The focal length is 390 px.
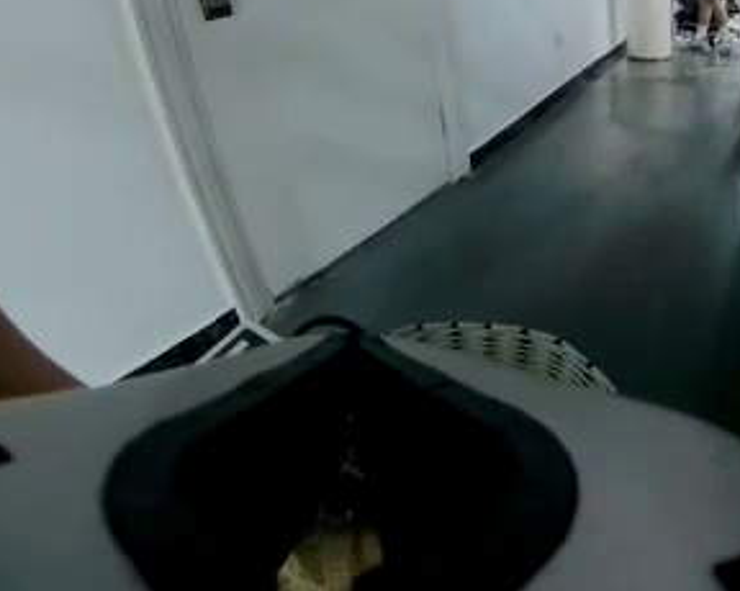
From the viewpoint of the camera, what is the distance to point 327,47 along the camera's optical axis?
2.983 feet

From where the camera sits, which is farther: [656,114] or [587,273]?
[656,114]

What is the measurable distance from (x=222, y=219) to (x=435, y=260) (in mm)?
630

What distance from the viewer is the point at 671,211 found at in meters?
1.086

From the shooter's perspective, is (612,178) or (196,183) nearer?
(196,183)

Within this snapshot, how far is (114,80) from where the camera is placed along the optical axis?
2.049 ft

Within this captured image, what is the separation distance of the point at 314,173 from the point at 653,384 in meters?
0.976

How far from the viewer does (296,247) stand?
113.1 centimetres

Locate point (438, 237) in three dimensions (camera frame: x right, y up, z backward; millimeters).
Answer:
(225, 183, -1270)

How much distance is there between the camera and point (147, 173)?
765mm

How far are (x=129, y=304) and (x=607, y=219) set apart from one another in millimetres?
1393

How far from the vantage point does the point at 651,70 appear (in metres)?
2.214

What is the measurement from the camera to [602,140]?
5.101 feet

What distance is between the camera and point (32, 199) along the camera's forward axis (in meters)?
0.627

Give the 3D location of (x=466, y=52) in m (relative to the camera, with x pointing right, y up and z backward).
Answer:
(0.405, 0.943, -1.308)

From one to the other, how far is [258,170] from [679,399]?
1077mm

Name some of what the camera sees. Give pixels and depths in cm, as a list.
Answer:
- white door [309, 21]: 84.0 cm

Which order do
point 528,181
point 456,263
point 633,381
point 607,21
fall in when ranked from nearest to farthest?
point 633,381
point 456,263
point 528,181
point 607,21
